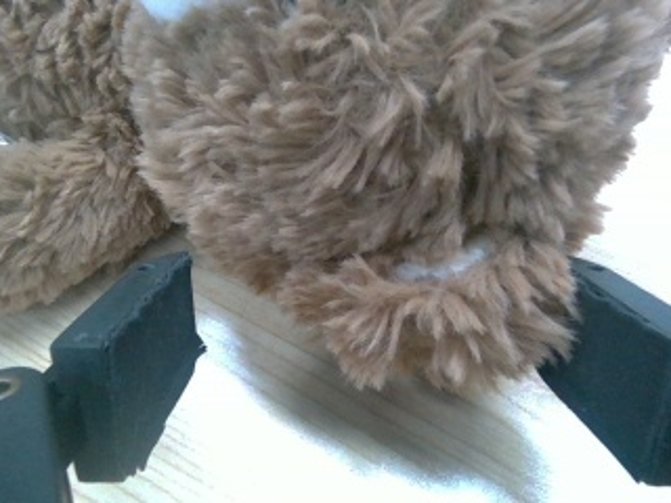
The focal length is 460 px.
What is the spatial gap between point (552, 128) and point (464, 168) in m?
0.017

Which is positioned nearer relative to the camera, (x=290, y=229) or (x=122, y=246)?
(x=290, y=229)

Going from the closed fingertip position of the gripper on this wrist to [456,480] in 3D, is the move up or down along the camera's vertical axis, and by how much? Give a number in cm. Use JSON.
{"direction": "down", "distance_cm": 5.0}

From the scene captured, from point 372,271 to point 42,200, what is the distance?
107 mm

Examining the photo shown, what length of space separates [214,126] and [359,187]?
2.9 centimetres

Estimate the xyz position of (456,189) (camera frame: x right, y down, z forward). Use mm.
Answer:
(18, -9, 70)

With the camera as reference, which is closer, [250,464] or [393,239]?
[393,239]

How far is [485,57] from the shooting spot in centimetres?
7.4

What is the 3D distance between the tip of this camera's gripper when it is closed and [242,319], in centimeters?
5.2

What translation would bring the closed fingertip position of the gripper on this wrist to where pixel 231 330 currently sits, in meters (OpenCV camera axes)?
(-0.039, 0.019, 0.033)

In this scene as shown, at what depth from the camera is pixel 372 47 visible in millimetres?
75

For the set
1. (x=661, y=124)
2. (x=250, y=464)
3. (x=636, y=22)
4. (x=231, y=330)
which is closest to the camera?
(x=636, y=22)

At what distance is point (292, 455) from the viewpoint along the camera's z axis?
119 millimetres

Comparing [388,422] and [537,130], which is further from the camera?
[388,422]

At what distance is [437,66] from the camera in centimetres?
7.5

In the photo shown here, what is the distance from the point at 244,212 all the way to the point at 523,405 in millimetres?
92

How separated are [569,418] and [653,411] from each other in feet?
0.200

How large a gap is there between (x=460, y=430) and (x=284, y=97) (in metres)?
0.096

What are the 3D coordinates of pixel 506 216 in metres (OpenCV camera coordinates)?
(0.027, -0.006, 0.074)

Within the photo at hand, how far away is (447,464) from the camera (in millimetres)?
115

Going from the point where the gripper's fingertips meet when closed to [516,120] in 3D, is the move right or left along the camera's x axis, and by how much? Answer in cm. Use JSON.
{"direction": "right", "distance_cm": 2.5}

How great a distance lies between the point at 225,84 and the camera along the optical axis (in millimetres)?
87

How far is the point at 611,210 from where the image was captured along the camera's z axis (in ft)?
0.542

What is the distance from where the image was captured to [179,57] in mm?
93

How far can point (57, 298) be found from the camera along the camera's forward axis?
0.159m

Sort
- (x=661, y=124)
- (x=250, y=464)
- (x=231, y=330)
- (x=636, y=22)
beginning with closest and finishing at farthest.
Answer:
(x=636, y=22)
(x=250, y=464)
(x=231, y=330)
(x=661, y=124)

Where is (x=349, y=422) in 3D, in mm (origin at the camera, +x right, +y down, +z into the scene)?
(4, 46, 124)
